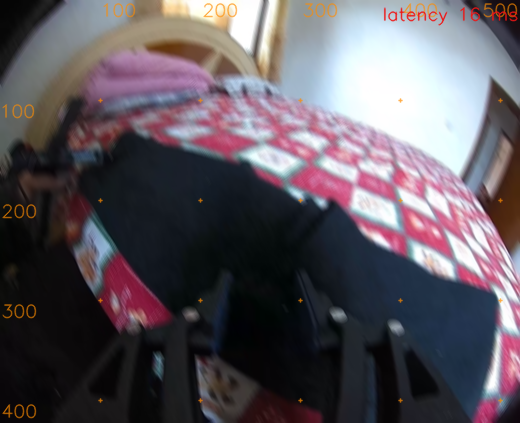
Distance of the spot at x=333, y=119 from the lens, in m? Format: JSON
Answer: {"value_m": 0.839}
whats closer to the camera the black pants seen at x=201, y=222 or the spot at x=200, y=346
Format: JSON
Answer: {"value": "spot at x=200, y=346"}
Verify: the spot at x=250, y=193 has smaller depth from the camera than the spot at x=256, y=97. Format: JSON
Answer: {"value": true}
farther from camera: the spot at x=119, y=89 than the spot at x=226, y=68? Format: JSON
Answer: {"value": false}
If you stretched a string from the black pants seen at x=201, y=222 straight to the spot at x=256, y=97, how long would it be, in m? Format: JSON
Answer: {"value_m": 1.150}
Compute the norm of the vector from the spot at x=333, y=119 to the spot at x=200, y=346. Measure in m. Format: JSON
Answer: {"value_m": 1.027}
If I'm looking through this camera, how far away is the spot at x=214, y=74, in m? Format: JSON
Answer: {"value_m": 1.111}
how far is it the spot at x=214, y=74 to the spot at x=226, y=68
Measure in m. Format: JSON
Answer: {"value_m": 0.129}
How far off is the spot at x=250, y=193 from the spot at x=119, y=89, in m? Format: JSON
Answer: {"value_m": 0.661}
